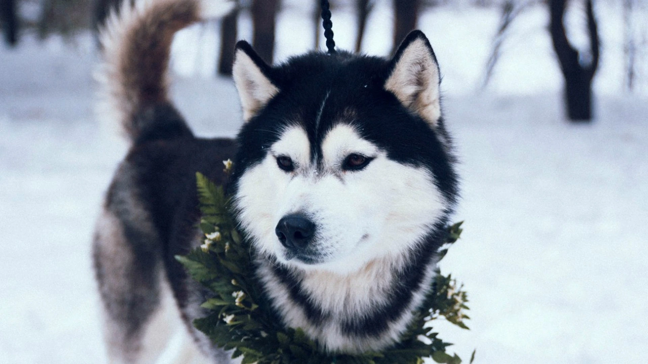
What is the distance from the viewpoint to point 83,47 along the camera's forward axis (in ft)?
66.3

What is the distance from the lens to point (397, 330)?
2.03m

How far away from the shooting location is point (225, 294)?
80.0 inches

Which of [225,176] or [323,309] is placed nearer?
[323,309]

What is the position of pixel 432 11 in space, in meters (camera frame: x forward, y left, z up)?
(17.77, -3.38, 5.31)

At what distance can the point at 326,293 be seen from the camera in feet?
6.58

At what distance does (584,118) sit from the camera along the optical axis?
389 inches

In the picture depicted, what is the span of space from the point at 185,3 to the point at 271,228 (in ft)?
4.83

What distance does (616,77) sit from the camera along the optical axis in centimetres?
2075

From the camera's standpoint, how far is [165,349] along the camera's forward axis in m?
3.07

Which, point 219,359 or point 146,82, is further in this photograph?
point 146,82

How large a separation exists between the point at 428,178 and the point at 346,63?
0.51 metres

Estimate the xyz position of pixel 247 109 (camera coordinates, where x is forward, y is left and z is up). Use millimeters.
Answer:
(2152, 287, 273)

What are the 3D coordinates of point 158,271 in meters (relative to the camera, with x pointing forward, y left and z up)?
(2.67, 0.77, -0.42)

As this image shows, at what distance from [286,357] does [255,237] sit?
1.39ft

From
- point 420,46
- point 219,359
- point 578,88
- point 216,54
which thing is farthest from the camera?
point 216,54

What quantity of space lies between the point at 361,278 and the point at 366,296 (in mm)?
72

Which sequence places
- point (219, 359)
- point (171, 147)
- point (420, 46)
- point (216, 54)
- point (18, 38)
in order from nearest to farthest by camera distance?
point (420, 46), point (219, 359), point (171, 147), point (18, 38), point (216, 54)

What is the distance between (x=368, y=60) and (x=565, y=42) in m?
8.58

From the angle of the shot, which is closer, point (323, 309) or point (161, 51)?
point (323, 309)

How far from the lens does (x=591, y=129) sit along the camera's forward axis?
9414 millimetres

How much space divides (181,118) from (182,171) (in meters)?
0.61

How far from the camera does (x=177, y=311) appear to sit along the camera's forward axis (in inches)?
106
